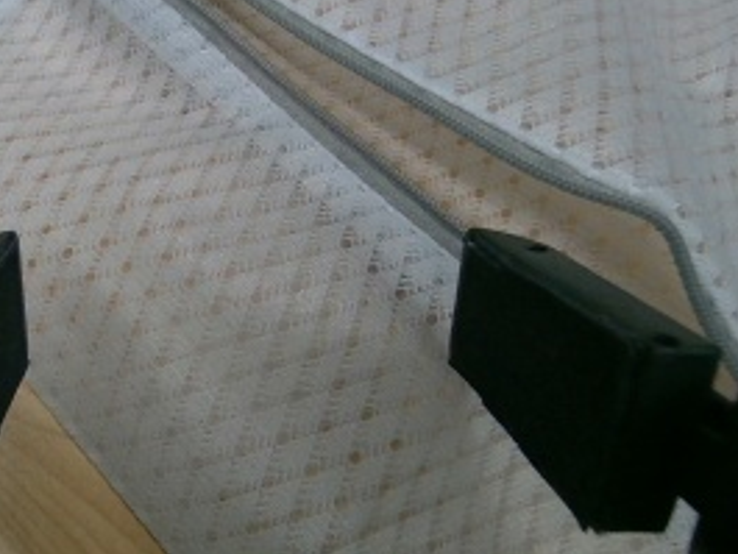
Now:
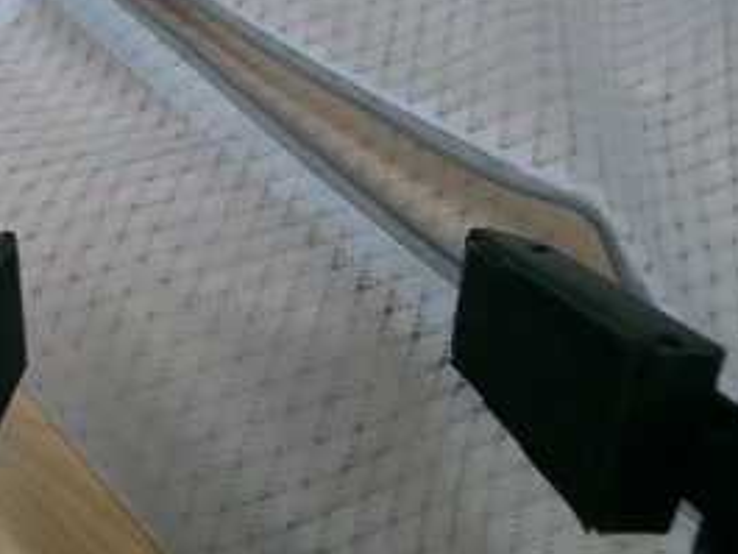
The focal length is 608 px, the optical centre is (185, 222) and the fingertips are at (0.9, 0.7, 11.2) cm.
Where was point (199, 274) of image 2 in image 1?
[227, 274]
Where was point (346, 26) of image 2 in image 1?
[387, 10]
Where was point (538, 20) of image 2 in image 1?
[597, 7]
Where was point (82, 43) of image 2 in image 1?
[100, 22]
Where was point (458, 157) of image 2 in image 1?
[509, 154]
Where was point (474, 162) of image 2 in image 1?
[525, 161]
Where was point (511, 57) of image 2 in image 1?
[568, 47]
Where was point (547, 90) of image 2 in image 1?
[608, 84]
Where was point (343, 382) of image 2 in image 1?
[382, 395]
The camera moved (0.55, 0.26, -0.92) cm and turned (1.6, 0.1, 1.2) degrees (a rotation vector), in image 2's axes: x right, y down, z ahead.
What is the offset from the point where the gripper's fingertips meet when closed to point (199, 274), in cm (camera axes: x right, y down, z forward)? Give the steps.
In image 1: (227, 274)
Lens distortion: small
With the camera's turn undone = (227, 274) rotated by (-1.6, -0.1, -1.2) degrees = (227, 290)
Parallax in x = 227 − 199 = 28 px
Pixels from centre = 227 − 185 = 42 px
Depth = (focal length × move right − pixels from centre × move ahead) / parallax = (608 × 0.55 − 42 × (-0.92)) / 28 = (334.4 − (-38.64)) / 28 = 373.04 / 28 = 13.3 cm
Right of the camera = (x − centre x) × depth / focal length = (199 − 185) × 13.3 / 608 = 0.3 cm
Down from the camera = (y − centre y) × depth / focal length = (274 − 222) × 13.3 / 608 = 1.1 cm
Offset = (right, down, depth) − fingertips = (0.3, 1.1, 13.3) − (0.9, 0.7, 11.2) = (-0.6, 0.4, 2.1) cm
Between the fingers? no
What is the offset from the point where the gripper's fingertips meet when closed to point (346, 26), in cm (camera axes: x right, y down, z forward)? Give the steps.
In image 1: (387, 10)
Lens distortion: small
With the camera's turn undone = (387, 10) rotated by (-1.6, -0.1, -1.2) degrees = (380, 25)
Parallax in x = 380 − 346 = 34 px
Pixels from centre = 380 − 185 = 195 px
Depth = (focal length × move right − pixels from centre × move ahead) / parallax = (608 × 0.55 − 195 × (-0.92)) / 34 = (334.4 − (-179.4)) / 34 = 513.8 / 34 = 15.1 cm
Right of the camera = (x − centre x) × depth / focal length = (346 − 185) × 15.1 / 608 = 4.0 cm
Down from the camera = (y − centre y) × depth / focal length = (26 − 222) × 15.1 / 608 = -4.9 cm
Offset = (right, down, depth) − fingertips = (4.0, -4.9, 15.1) − (0.9, 0.7, 11.2) = (3.1, -5.6, 3.9) cm
Between the fingers? no
